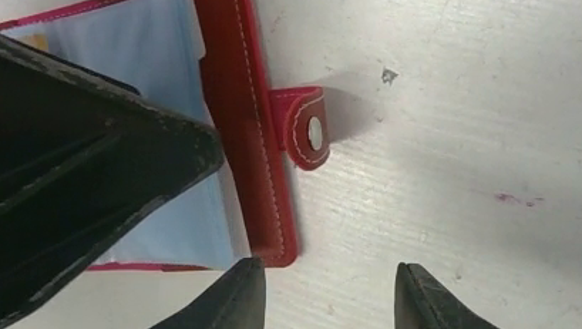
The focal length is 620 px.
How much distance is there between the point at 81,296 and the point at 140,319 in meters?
0.030

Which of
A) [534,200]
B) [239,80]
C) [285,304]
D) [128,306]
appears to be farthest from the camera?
[128,306]

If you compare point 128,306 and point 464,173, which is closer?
point 464,173

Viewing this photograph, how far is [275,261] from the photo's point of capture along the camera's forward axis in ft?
0.733

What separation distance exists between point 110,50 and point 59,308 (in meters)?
0.126

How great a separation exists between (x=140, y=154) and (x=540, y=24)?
11.9 cm

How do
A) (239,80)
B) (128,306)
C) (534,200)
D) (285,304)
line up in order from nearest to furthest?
1. (534,200)
2. (239,80)
3. (285,304)
4. (128,306)

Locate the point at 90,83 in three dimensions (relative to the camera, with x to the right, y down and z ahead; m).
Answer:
(-0.046, -0.019, 0.148)

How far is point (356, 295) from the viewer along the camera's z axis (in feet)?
0.726

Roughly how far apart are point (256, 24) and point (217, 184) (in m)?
0.056

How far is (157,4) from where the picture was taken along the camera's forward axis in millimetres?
211

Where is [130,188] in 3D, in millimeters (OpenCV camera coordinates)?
(-41, 6, 162)

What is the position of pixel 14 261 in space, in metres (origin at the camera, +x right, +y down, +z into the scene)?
(-0.061, 0.022, 0.142)

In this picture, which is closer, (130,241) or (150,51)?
(150,51)

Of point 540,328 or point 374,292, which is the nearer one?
point 540,328

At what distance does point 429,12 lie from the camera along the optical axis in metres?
0.190

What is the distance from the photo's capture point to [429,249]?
0.678 feet

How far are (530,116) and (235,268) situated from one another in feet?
0.345

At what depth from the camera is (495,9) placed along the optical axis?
0.182m

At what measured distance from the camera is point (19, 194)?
0.141 m

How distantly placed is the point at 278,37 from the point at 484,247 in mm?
98

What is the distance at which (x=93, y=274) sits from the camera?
269 mm

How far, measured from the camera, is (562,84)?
17.8cm
